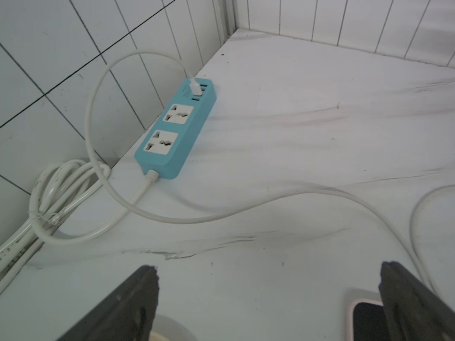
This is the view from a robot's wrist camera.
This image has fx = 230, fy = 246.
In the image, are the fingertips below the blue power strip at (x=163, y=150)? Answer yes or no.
yes
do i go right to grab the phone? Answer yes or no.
yes
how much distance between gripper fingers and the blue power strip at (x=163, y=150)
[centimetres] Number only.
23.5
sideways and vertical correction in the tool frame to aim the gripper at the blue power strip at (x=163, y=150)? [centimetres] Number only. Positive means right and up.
-11.8, -5.7
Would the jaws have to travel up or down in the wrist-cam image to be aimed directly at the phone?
down
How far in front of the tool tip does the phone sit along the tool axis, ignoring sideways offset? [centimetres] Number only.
4.3
